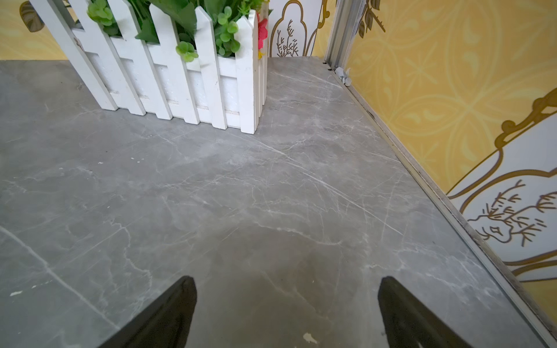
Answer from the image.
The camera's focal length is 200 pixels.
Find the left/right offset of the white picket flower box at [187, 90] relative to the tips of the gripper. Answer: It comes to 115 millimetres to the left.
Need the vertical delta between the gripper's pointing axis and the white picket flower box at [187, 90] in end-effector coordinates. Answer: It's 69 millimetres up.
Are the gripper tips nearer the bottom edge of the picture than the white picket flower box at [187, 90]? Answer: Yes.
